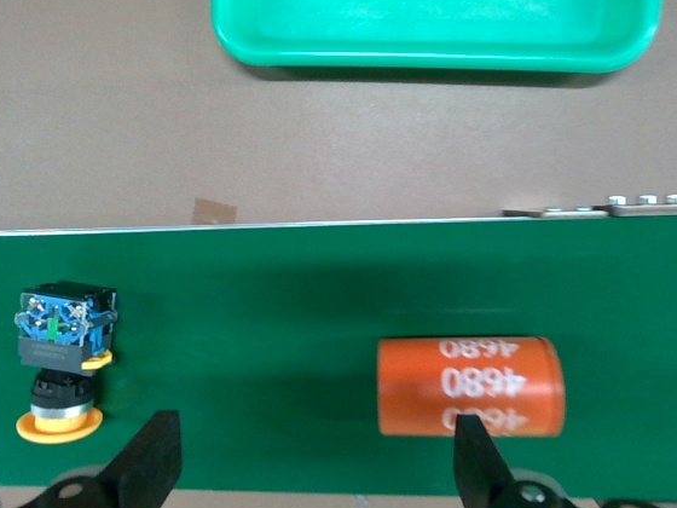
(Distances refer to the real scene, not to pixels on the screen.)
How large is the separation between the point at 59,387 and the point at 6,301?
0.199 ft

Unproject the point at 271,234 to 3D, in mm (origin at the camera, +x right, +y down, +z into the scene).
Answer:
(-34, -10, 240)

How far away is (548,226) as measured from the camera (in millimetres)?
225

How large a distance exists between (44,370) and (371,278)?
0.180m

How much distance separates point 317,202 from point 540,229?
0.462 feet

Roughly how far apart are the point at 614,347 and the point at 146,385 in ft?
0.811

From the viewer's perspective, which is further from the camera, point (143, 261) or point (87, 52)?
point (87, 52)

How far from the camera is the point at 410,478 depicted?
0.247 m

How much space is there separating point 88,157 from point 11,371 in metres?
0.143

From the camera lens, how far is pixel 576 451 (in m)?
0.237

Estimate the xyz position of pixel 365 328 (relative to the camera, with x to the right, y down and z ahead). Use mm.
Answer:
(14, 38, 240)

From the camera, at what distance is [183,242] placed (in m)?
0.246

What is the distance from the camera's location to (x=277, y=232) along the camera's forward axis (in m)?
0.239

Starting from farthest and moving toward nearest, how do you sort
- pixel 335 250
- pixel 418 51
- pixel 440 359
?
pixel 418 51
pixel 335 250
pixel 440 359

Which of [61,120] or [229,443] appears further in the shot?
[61,120]

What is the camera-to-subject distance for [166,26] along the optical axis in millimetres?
304

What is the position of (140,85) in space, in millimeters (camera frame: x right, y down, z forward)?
(-130, -111, 310)

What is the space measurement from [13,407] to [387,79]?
29.3cm

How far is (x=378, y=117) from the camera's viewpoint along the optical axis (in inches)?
11.64

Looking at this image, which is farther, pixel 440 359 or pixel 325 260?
pixel 325 260

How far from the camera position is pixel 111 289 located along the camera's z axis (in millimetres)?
252

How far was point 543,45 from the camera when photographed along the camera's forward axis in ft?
0.903

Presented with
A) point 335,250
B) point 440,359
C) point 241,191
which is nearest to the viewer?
point 440,359
